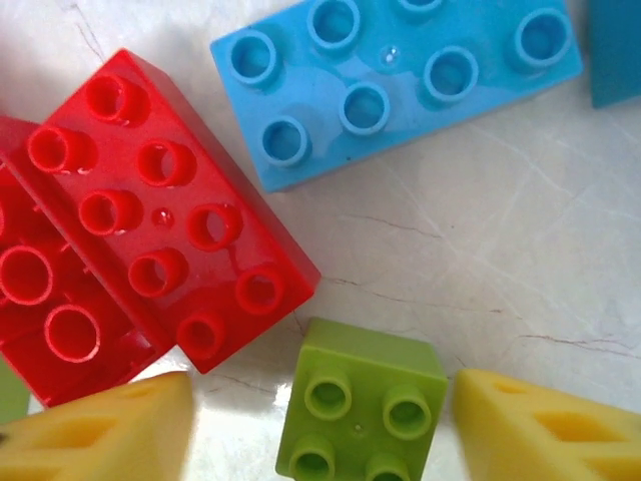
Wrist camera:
the surface at [173, 268] camera distance (millimetres):
80
the surface at [186, 57] z-depth (millimetres):
96
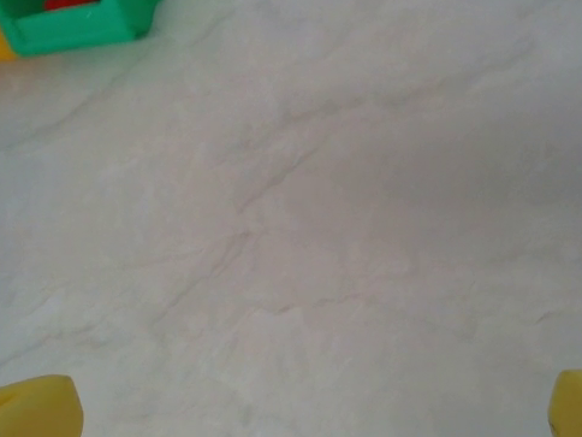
the surface at [351, 303] camera distance (millimetres):
263
the table located at [348, 230] z-depth (millimetres):
275
